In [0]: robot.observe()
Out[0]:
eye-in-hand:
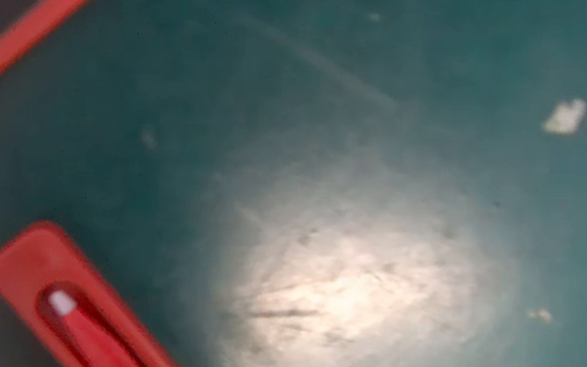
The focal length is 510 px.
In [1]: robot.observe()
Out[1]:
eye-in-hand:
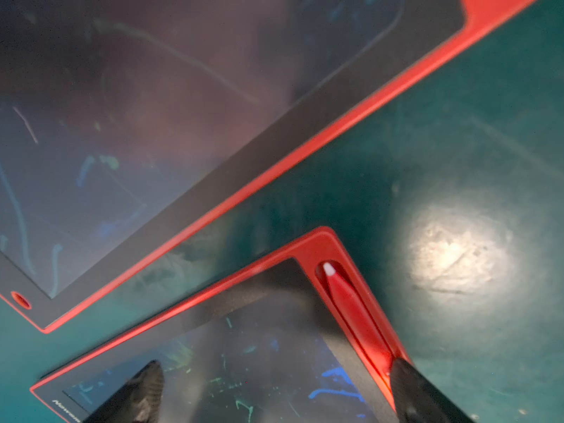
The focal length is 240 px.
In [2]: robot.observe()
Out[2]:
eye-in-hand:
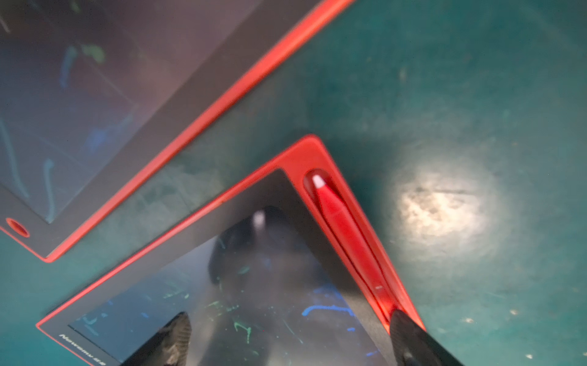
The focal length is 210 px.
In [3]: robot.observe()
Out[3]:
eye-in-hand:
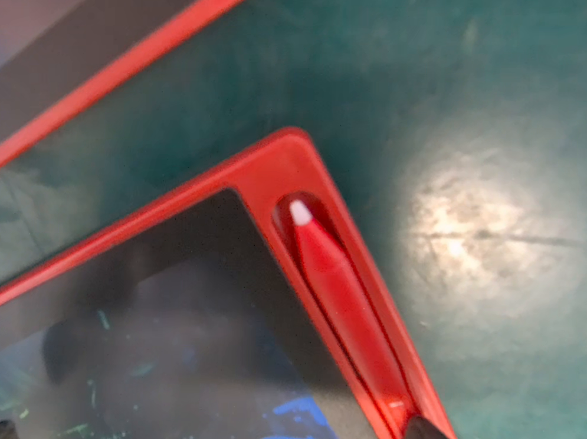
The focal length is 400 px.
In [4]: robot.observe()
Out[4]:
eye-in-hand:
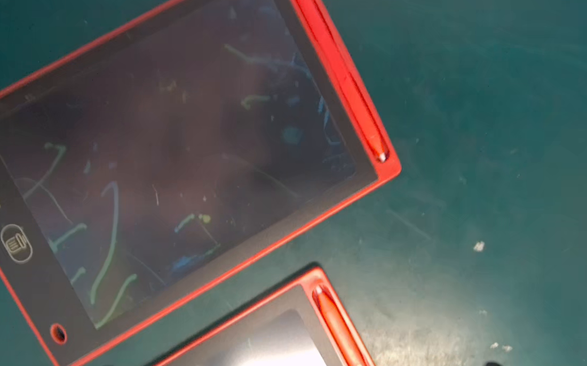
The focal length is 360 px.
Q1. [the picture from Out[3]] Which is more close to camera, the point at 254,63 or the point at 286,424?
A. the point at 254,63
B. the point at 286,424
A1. A

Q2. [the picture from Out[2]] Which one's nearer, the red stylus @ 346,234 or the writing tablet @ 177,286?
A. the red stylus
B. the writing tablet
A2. A

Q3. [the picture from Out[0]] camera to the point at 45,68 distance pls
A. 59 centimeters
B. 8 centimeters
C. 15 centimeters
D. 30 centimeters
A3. B

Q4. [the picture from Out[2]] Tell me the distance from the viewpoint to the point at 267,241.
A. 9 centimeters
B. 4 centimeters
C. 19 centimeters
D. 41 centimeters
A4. A

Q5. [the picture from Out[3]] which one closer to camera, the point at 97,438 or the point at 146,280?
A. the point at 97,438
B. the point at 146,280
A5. B

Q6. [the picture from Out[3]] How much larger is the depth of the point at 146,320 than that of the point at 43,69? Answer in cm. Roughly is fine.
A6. 3 centimeters

